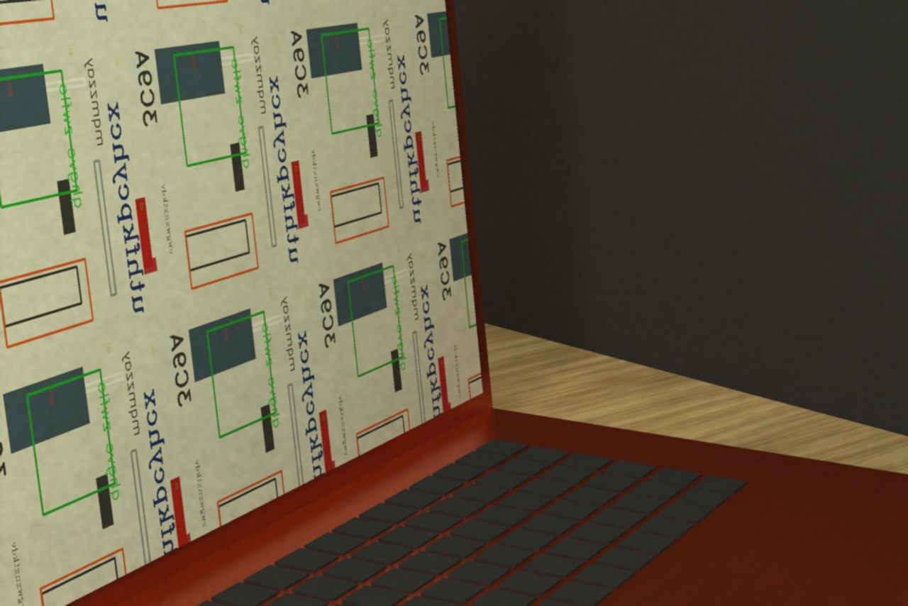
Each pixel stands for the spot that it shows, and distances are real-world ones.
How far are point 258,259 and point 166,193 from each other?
0.059 meters

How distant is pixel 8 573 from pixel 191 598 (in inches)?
2.86

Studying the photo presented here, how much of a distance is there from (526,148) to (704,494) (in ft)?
1.071

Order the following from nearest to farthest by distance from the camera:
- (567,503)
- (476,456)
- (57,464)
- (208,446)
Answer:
(57,464), (208,446), (567,503), (476,456)

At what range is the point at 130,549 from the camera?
638mm

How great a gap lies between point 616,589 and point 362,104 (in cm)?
22.8

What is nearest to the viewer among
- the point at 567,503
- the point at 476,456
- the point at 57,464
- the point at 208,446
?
the point at 57,464

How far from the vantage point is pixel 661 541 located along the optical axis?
27.43 inches

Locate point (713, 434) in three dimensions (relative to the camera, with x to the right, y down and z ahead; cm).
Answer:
(11.6, 5.9, 87.3)

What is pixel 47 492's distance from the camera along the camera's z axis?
60.2 cm

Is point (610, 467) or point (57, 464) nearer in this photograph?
point (57, 464)

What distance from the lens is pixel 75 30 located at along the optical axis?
0.615 meters

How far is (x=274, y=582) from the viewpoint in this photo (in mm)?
652

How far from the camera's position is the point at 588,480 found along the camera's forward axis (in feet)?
2.518

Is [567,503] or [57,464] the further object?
[567,503]

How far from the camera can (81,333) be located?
61.7 centimetres

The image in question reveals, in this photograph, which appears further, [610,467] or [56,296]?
[610,467]

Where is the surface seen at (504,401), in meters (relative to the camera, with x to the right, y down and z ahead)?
(0.024, 0.046, 0.920)

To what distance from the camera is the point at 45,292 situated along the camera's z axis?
0.602 meters

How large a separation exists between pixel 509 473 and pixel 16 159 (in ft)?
0.858

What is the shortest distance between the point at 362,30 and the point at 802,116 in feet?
0.762

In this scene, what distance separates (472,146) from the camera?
1061 mm

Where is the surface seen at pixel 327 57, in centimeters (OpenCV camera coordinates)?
(-4.8, -9.4, 74.7)
